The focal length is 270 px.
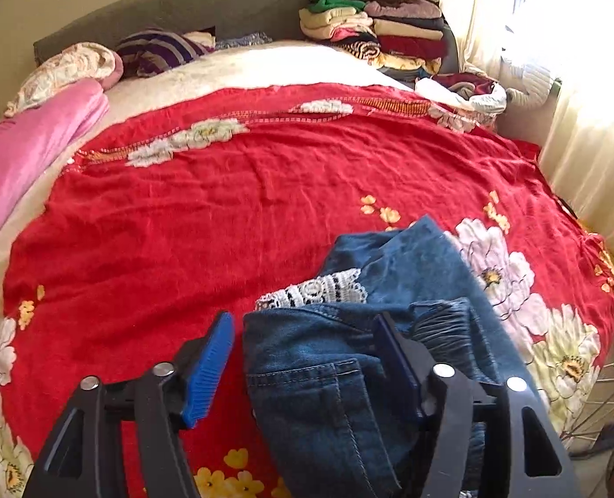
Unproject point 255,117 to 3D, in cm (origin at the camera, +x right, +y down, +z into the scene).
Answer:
(-8.9, -23.0, 42.9)

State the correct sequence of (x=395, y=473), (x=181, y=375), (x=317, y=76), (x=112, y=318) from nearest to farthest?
(x=181, y=375) → (x=395, y=473) → (x=112, y=318) → (x=317, y=76)

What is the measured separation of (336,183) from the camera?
303mm

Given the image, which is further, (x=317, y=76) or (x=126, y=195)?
(x=317, y=76)

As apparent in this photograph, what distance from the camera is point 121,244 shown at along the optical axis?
0.753ft

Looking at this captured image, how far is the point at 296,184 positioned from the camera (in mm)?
298

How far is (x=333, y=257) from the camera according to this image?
0.682 ft

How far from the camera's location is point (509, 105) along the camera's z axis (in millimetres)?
1037

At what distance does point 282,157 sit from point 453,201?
0.22 m

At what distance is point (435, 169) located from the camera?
34.7 cm

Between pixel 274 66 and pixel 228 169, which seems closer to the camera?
pixel 228 169

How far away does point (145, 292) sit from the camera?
0.661 ft

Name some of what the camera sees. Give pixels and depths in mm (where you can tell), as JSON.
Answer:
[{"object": "blue denim pants", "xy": [350, 368], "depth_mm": 130}, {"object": "crinkled red floral bedspread", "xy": [200, 206], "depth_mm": 269}, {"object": "smooth pink velvety blanket", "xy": [6, 170]}]

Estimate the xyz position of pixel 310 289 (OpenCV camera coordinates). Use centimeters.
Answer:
(0.2, 2.5, 16.2)

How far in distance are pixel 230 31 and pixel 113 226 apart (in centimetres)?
182.5

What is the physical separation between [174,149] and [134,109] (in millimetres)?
463

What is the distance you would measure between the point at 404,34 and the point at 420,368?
1.85 m

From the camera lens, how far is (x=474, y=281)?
0.648 ft
